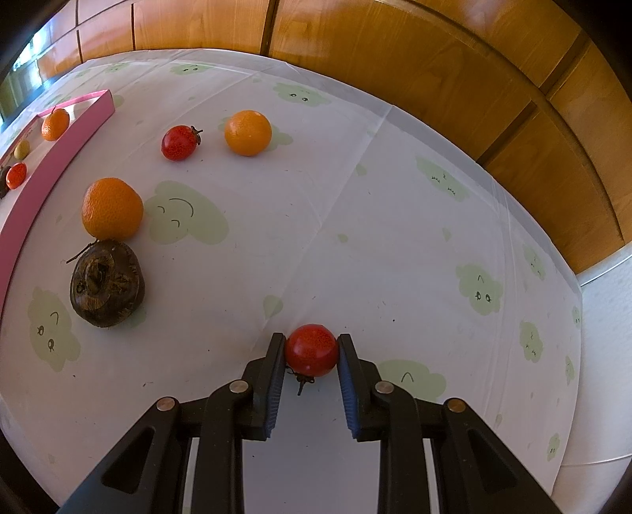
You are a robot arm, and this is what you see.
**Question:** The spot at (x=121, y=297) — depth?
**Answer:** around 0.090 metres

**Question:** How far does the spot at (x=281, y=95) lie from the point of view of this shot?
**Answer:** around 0.204 metres

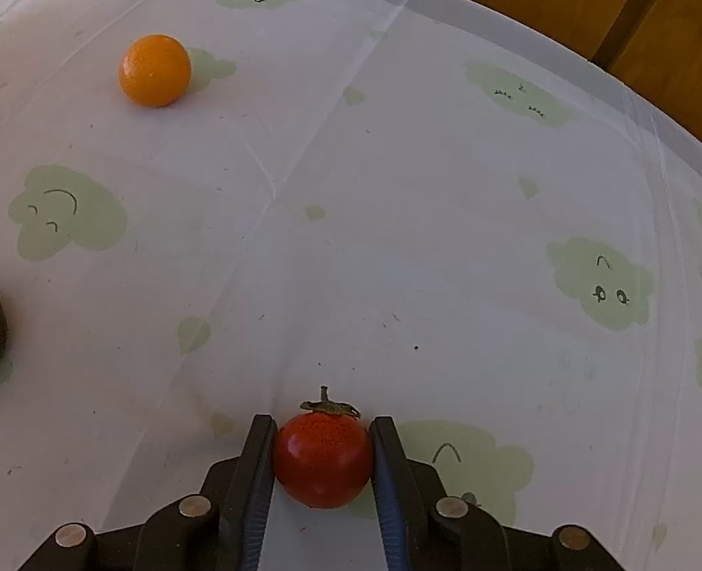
**Question:** The spot at (x=430, y=365) — depth?
**Answer:** around 0.135 metres

**Question:** How far does the spot at (x=344, y=475) lie from the point of view of this shot?
**Answer:** around 0.099 metres

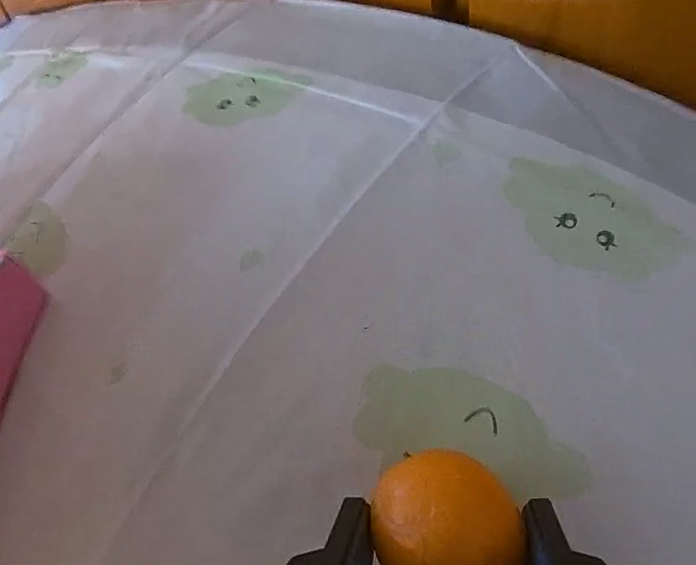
**Question:** The spot at (x=489, y=2) — depth?
**Answer:** around 0.242 metres

**Question:** How far does the spot at (x=30, y=487) lie from the point of view of this shot?
**Answer:** around 0.145 metres

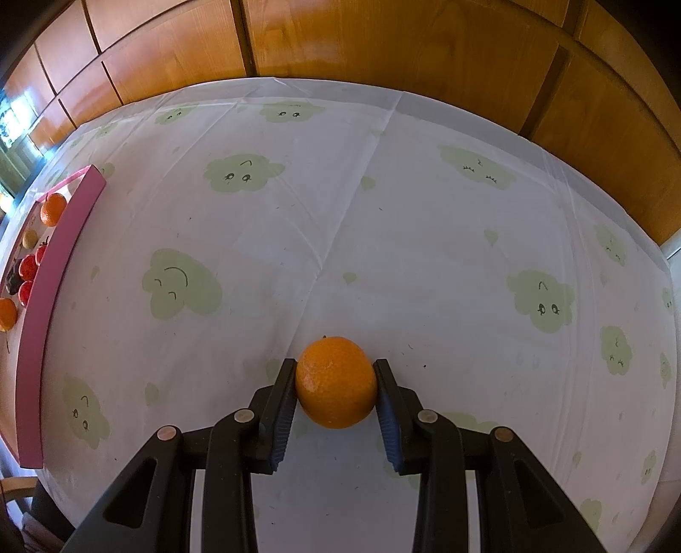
**Question:** The spot at (x=149, y=247) — depth?
**Answer:** around 0.149 metres

**Question:** How far does the spot at (x=324, y=254) lie from the point of view of this shot?
**Answer:** around 0.145 metres

